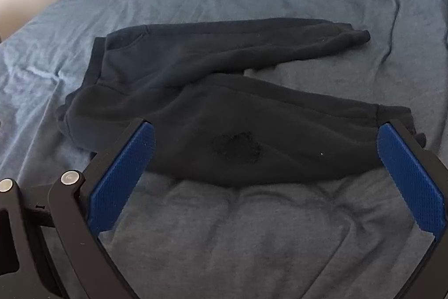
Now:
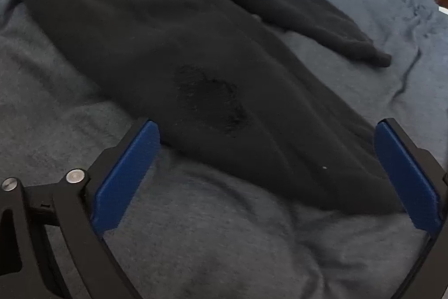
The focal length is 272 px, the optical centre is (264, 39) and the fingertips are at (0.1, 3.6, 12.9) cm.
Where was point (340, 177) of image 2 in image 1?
[337, 156]
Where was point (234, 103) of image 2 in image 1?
[253, 143]
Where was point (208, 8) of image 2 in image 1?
[211, 89]
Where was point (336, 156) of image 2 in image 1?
[331, 143]
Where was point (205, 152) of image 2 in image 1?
[248, 179]
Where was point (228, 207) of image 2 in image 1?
[275, 203]
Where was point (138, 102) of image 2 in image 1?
[198, 172]
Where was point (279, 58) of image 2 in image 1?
[272, 96]
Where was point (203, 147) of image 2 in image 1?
[246, 177]
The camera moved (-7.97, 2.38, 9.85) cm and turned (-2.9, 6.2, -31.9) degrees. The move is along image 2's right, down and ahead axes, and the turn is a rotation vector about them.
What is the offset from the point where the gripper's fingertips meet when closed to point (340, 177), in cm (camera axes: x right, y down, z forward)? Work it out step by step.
Match in image 1: (337, 156)
Lens distortion: too large to triangulate
Estimated depth ≈ 17.6 cm
Right of the camera ≈ 5.5 cm
Down from the camera ≈ 10.1 cm
Offset = (right, down, depth) - fingertips = (5.5, 10.1, 17.6) - (0.1, 3.6, 12.9) = (5.4, 6.5, 4.7) cm
Between the fingers? no
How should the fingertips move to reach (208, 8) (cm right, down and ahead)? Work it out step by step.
Match in image 1: (211, 89)
Lens distortion: small
Without the rotation = (211, 89) rotated by (2.9, -6.2, 31.9) degrees = (166, 32)
Parallax in x = 166 - 208 = -42 px
Pixels from centre = 166 - 264 = -98 px
Depth = (focal length * move right - pixels from centre * move ahead) / parallax = (272 * (-7.97) - (-98) * 9.85) / (-42) = (-2167.84 - (-965.3)) / (-42) = -1202.54 / (-42) = 28.6 cm
Right of the camera = (x - centre x) * depth / focal length = (208 - 264) * 28.6 / 272 = -5.9 cm
Down from the camera = (y - centre y) * depth / focal length = (8 - 39) * 28.6 / 272 = -3.3 cm
Offset = (right, down, depth) - fingertips = (-5.9, -3.3, 28.6) - (0.1, 3.6, 12.9) = (-6.0, -6.9, 15.7) cm
Between the fingers? no
